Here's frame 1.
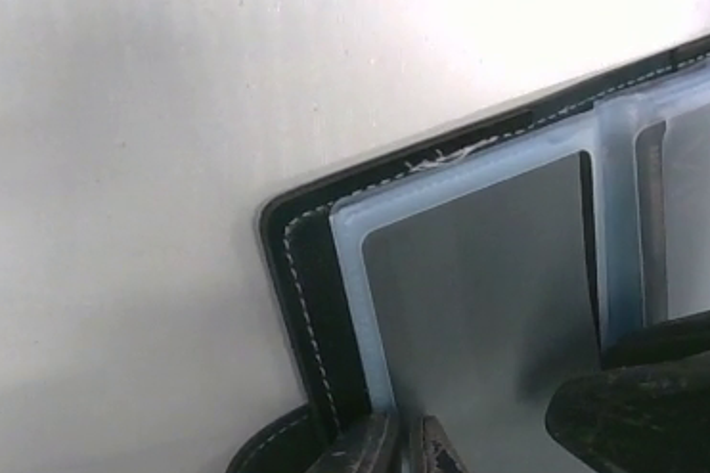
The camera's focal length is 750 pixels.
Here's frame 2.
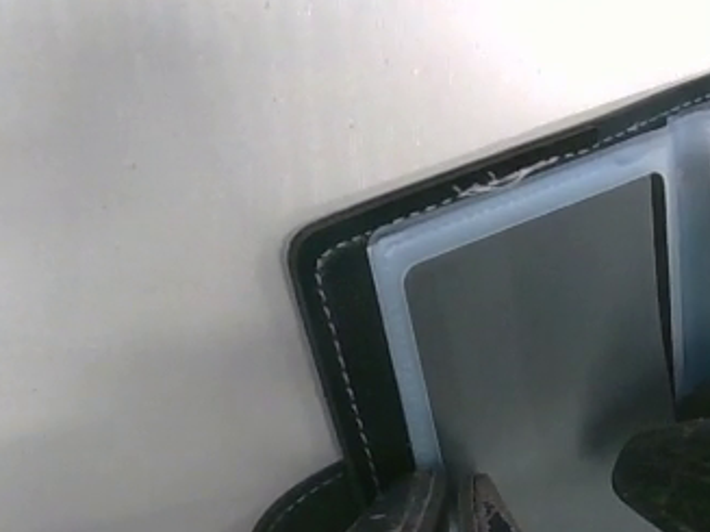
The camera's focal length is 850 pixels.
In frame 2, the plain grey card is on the right.
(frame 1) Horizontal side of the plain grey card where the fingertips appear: left
